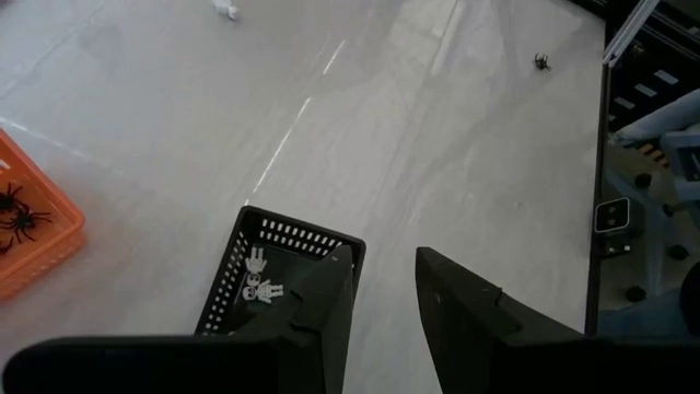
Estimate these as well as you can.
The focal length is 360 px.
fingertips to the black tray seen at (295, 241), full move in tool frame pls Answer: Left 64 millimeters; down 92 millimeters; forward 199 millimeters
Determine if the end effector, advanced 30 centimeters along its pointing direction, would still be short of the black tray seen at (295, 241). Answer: No
